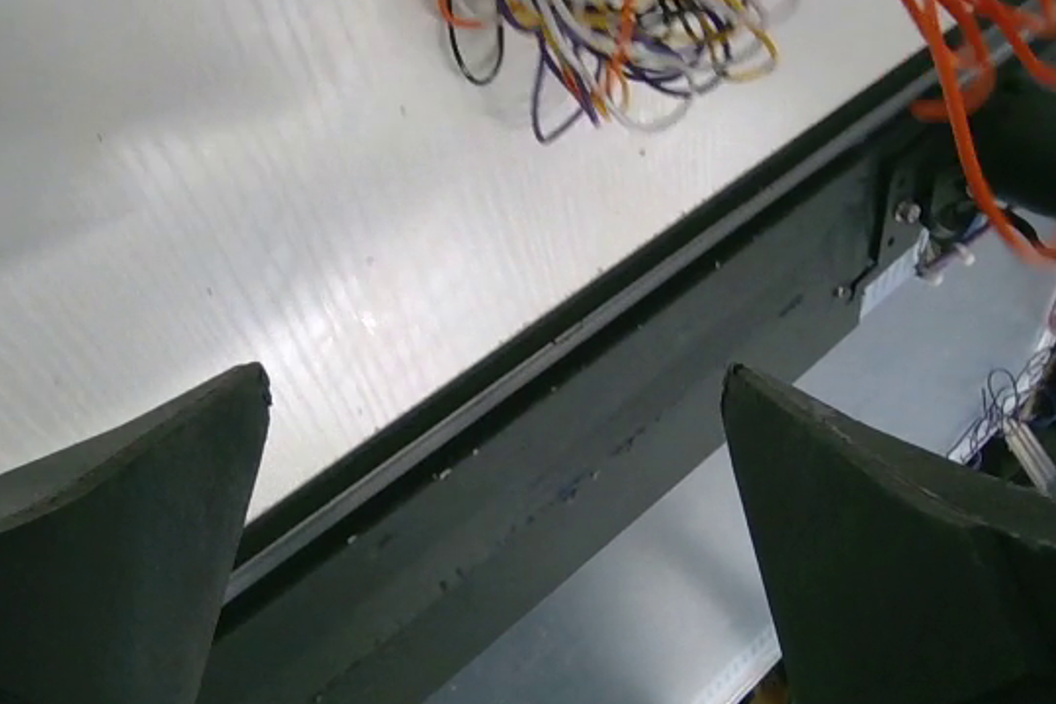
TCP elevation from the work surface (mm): 80
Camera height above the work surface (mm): 173
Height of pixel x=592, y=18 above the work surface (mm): 37
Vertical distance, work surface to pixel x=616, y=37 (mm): 40
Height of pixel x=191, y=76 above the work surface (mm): 0
